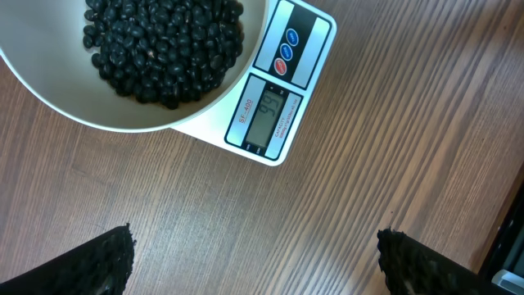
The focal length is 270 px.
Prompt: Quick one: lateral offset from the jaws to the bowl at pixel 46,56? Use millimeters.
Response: Left by 148 mm.

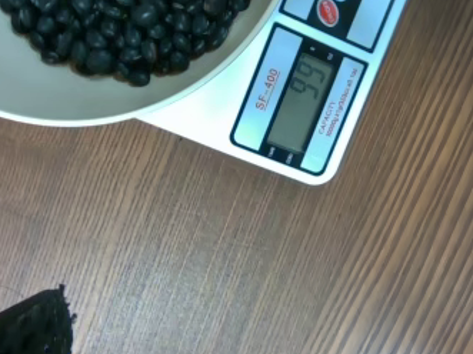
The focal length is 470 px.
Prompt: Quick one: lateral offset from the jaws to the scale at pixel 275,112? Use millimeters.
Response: Left by 11 mm.

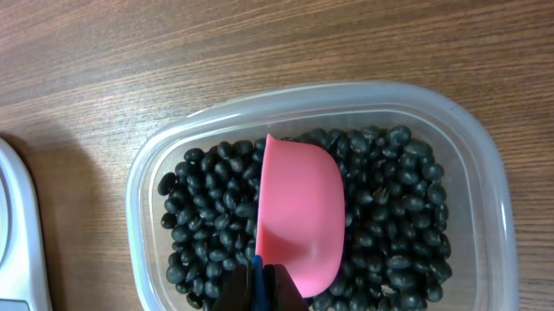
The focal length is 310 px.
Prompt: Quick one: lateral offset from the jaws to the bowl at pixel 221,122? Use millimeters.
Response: Left by 17 mm.

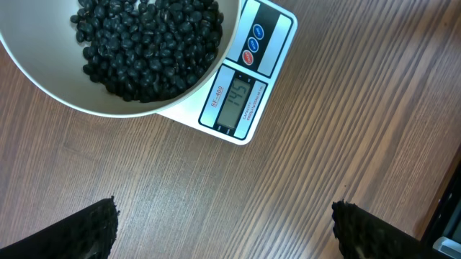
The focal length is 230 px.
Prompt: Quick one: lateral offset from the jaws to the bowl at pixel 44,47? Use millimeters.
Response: Left by 146 mm.

